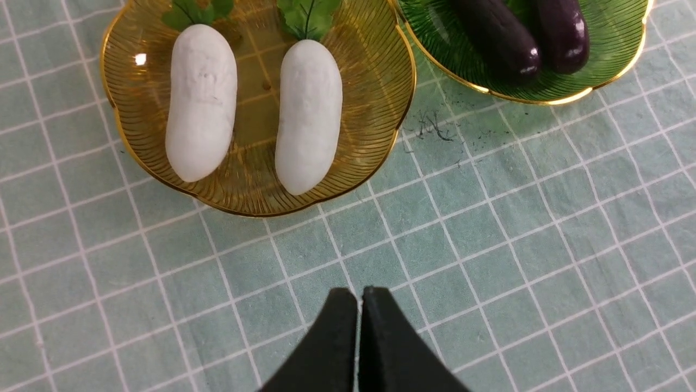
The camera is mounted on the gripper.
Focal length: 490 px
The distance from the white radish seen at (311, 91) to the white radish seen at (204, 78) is 8 centimetres.
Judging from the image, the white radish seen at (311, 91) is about 12 centimetres long.
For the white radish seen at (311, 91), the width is 5 centimetres.
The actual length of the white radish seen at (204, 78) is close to 12 centimetres.
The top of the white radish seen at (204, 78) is 6 centimetres above the table.
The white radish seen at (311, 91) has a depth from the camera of 38 centimetres.
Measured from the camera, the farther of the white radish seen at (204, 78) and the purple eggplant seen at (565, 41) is the purple eggplant.
